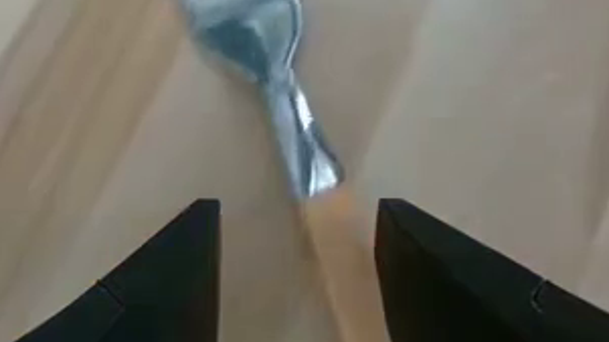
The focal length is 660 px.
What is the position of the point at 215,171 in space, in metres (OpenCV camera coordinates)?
(-0.018, 0.000, 0.129)

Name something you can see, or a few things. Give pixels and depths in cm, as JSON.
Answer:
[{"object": "pale orange handle", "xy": [349, 270], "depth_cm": 12.4}]

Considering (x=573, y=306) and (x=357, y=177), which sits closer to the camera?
(x=573, y=306)

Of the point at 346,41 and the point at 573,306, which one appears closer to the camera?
the point at 573,306

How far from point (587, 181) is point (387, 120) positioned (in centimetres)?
4.0

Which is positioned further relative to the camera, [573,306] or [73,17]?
[73,17]

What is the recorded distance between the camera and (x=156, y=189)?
127 millimetres

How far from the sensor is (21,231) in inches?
4.84

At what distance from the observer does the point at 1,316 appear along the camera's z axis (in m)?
0.118

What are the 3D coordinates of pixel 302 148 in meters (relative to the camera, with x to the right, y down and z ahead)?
(-0.001, -0.004, 0.128)

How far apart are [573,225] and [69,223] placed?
0.315 feet

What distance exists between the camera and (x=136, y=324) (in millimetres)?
66

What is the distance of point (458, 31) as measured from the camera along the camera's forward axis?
14.1 cm

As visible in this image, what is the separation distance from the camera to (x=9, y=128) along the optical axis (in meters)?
0.128

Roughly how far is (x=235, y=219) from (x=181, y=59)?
3.6cm

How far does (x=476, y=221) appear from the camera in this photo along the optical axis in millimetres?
130

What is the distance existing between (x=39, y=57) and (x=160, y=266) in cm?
7.4

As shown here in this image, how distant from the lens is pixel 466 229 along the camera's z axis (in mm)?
129
